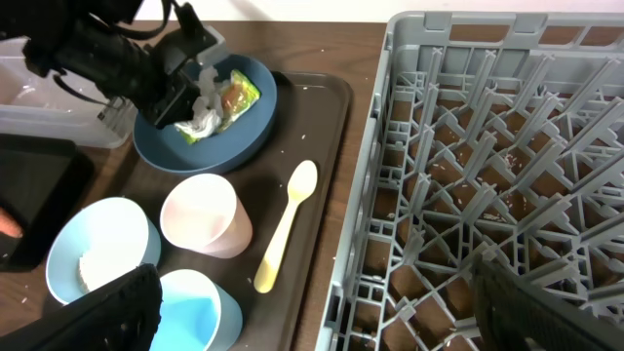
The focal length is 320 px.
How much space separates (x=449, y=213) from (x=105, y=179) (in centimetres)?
45.5

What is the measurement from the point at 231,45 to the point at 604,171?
53.0 centimetres

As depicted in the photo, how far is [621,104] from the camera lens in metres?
0.286

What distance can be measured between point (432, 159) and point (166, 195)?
339 mm

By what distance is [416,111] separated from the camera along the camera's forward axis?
1.335 ft

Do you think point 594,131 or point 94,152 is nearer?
point 594,131

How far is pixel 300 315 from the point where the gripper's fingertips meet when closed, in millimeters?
247

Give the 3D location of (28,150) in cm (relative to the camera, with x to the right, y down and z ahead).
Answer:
(-44.6, -3.7, 49.9)

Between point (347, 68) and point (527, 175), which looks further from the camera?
point (347, 68)

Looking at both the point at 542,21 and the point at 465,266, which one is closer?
the point at 465,266

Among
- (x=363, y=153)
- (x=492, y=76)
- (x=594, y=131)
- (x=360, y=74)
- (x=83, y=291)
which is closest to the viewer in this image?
(x=363, y=153)

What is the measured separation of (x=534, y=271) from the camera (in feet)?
0.932

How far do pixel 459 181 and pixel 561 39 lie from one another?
202mm

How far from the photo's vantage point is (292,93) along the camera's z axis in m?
0.470

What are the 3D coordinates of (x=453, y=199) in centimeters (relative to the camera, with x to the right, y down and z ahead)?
(15.8, 2.8, 34.4)

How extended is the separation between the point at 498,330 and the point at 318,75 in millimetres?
423

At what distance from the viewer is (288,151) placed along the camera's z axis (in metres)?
0.419

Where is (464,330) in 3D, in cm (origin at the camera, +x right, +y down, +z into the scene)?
(13.8, 13.8, 27.8)

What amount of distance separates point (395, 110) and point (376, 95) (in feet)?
0.361

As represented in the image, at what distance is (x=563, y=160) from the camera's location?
13.55 inches

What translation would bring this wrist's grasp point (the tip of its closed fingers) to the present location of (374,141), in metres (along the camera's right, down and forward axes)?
(0.066, -0.067, 0.222)

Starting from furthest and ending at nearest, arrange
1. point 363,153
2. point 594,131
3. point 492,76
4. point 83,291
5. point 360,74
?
point 360,74
point 492,76
point 83,291
point 594,131
point 363,153

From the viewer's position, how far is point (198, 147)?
443 millimetres

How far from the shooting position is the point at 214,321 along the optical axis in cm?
33.0

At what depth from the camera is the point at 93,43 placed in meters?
0.280

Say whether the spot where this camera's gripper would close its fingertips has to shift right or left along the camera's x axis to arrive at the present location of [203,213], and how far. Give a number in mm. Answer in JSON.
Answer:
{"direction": "left", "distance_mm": 113}

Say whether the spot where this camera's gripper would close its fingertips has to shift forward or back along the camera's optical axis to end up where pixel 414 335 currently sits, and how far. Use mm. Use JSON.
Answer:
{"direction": "forward", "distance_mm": 193}
